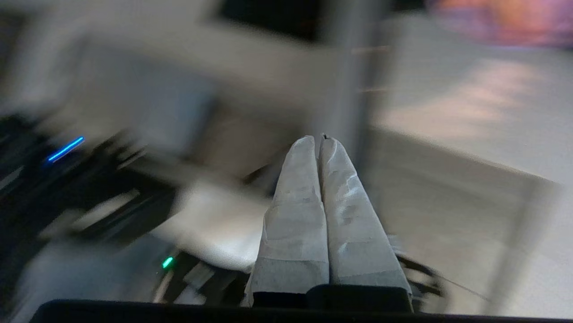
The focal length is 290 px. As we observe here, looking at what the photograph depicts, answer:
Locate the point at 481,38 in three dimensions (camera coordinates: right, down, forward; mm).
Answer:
(295, -189, 433)

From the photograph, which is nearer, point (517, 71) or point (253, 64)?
point (517, 71)

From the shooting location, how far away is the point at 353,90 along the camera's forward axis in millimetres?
499

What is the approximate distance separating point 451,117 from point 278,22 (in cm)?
35.2

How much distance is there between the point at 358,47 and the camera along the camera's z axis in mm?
496

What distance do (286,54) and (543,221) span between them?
0.490m

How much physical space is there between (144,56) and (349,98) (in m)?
0.489

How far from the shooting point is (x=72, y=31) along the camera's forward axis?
76.7cm

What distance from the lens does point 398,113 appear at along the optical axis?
475mm

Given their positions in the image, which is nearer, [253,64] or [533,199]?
[533,199]

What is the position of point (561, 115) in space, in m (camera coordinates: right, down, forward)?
(0.393, -0.068, 0.408)

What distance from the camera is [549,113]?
0.410 metres

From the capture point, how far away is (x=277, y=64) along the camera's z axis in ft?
1.791

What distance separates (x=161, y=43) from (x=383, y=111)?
0.510m

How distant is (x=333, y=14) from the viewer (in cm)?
51.1

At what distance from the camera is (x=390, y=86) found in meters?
0.479

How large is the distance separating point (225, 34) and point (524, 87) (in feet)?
1.735

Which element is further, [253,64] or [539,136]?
[253,64]

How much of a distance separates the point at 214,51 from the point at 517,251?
2.089 feet

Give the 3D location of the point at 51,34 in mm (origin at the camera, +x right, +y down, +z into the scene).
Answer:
(-663, -360, 800)

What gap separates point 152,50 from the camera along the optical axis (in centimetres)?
65.9
